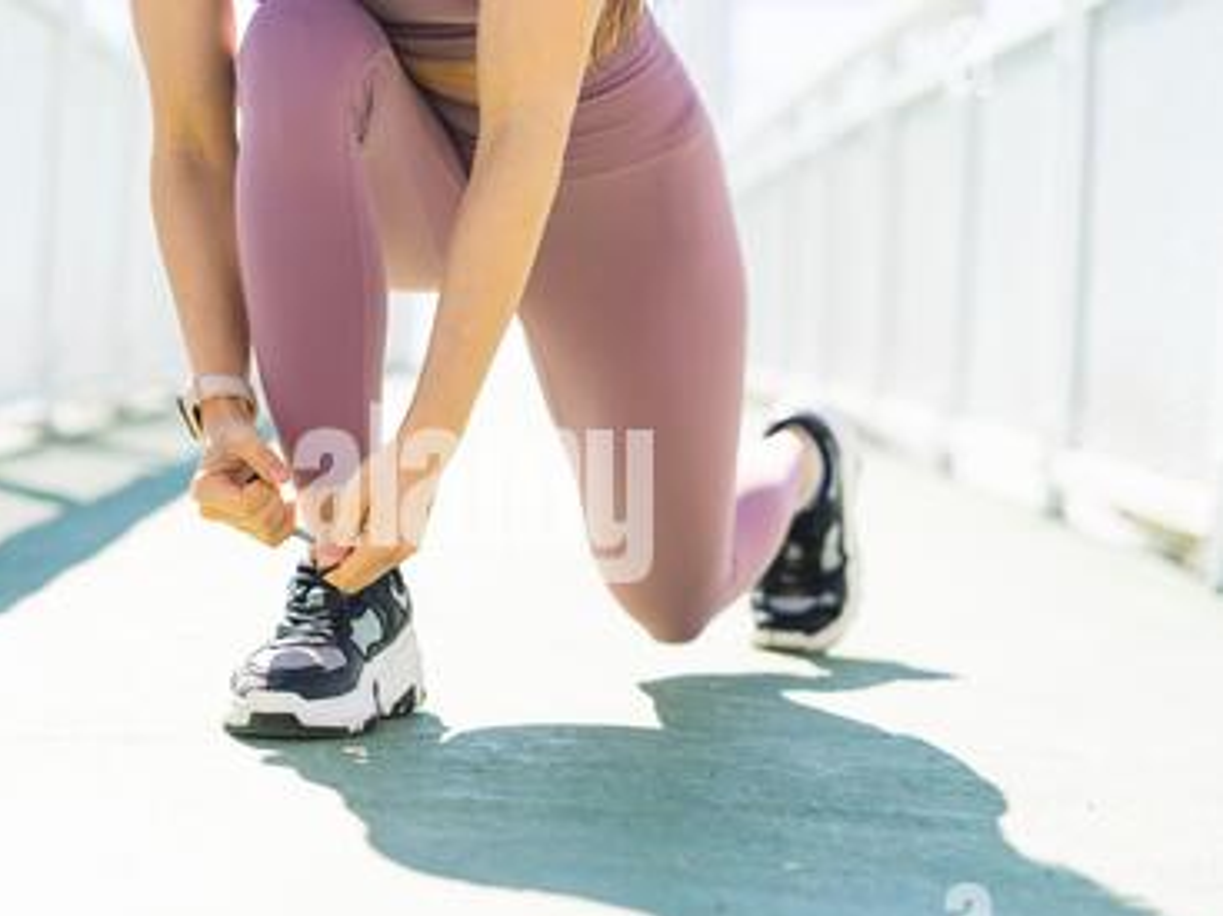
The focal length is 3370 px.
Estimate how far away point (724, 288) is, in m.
3.14
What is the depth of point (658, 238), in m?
3.09
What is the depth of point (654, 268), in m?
3.09
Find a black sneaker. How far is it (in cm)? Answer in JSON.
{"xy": [814, 557], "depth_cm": 348.7}
